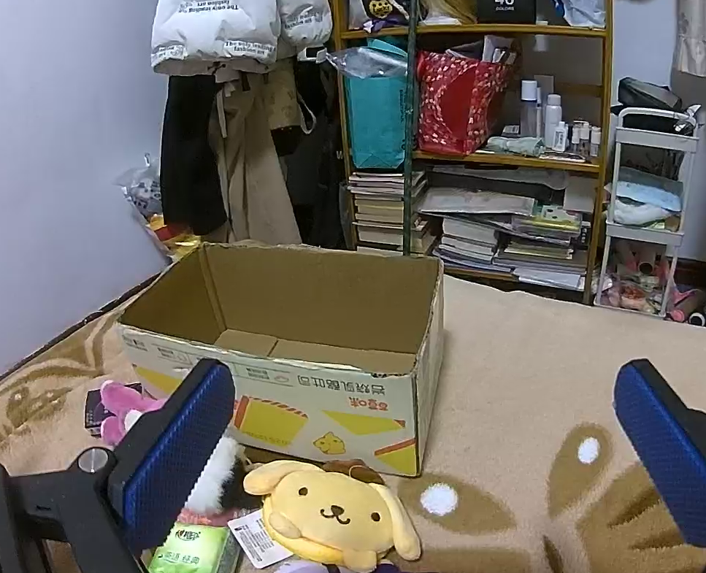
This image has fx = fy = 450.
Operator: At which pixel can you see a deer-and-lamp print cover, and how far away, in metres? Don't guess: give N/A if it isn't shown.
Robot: N/A
Operator: From the camera's viewpoint, is the cluttered shelf near [478, 134] closer in than the spot at [221, 14]? (yes/no)
Don't guess: give N/A if it isn't shown.
Robot: no
Operator: Along the optical axis, what's the offset from the spot at [415, 568] to the white cart near [646, 201]? Don't guess: give N/A if it isn't shown.
Robot: Roughly 0.615 metres farther from the camera.
Operator: Does the photo show a yellow dog plush? (yes/no)
Robot: yes
Operator: Tell me whether the spot at [390, 145] is closer to the camera than the spot at [77, 387]. (yes/no)
Robot: no
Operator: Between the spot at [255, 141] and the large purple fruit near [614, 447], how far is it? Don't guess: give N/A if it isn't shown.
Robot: N/A
